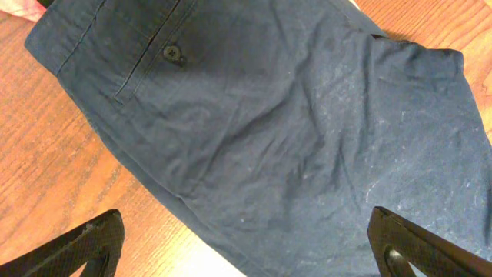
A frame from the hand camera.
Could you work out how far sideways the hand needs to shift to line up with the dark button, in m? Answer: 0.069 left
Please estimate the fingertips' distance from the navy cloth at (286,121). Use m. Number only. Answer: 0.167
How much further along its pointing direction must the tool tip go to reach the level of the dark button, in m? Number only. Answer: 0.177
in the cam frame, jaws up or down toward the dark button Answer: up
